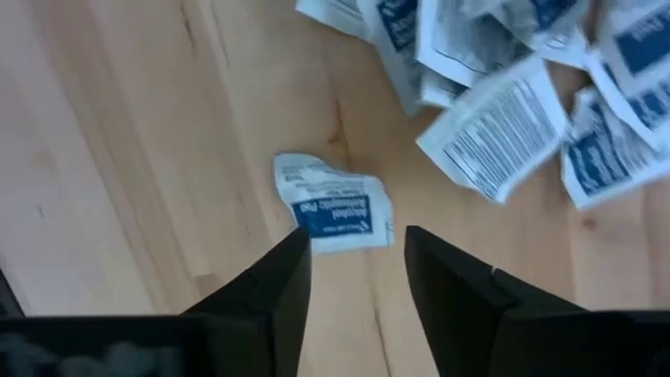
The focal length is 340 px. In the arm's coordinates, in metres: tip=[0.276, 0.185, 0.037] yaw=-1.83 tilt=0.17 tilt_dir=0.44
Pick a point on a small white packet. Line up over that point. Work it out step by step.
Small white packet: pixel (336, 200)
Going straight down, the gripper lands at: (368, 206)
Error right in the image ~ -0.014 m
Error up in the image ~ 0.002 m
Image right, in the arm's axes = (cos(yaw), sin(yaw)) = (cos(-1.83), sin(-1.83)) = (-0.256, -0.967)
Image up, in the arm's axes = (-sin(yaw), cos(yaw)) = (0.967, -0.256)
Move = error right * image right + error up * image up = -0.014 * (-0.256, -0.967) + 0.002 * (0.967, -0.256) = (0.006, 0.013) m
Goal = tip + move = (0.276, 0.185) + (0.006, 0.013) = (0.282, 0.198) m
Length of the move = sqrt(0.006**2 + 0.013**2) = 0.014 m
Lined up before moving (within 0.02 m)? 0.014 < 0.02, so yes
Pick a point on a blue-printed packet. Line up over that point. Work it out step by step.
Blue-printed packet: pixel (610, 162)
Going straight down, the gripper lands at: (368, 206)
Error right in the image ~ 0.102 m
Error up in the image ~ 0.021 m
Image right, in the arm's axes = (cos(yaw), sin(yaw)) = (cos(-1.83), sin(-1.83)) = (-0.256, -0.967)
Image up, in the arm's axes = (-sin(yaw), cos(yaw)) = (0.967, -0.256)
Move = error right * image right + error up * image up = 0.102 * (-0.256, -0.967) + 0.021 * (0.967, -0.256) = (-0.006, -0.104) m
Goal = tip + move = (0.276, 0.185) + (-0.006, -0.104) = (0.270, 0.081) m
Length of the move = sqrt((-0.006)**2 + (-0.104)**2) = 0.104 m
Lined up before moving (within 0.02 m)? 0.104 >= 0.02, so no
